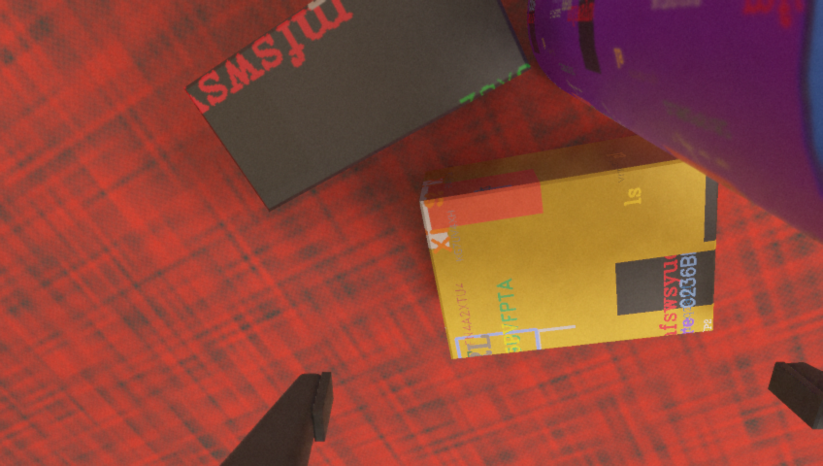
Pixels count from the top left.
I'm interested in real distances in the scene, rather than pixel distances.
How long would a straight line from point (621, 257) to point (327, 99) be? 9.4 centimetres.
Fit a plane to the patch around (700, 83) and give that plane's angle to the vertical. 0°.
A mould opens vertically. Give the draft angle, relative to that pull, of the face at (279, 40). 90°.
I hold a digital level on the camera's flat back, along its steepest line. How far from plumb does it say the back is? 66°.
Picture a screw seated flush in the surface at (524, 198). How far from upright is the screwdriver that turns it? 0°.
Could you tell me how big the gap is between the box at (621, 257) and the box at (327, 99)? 2.2 centimetres.
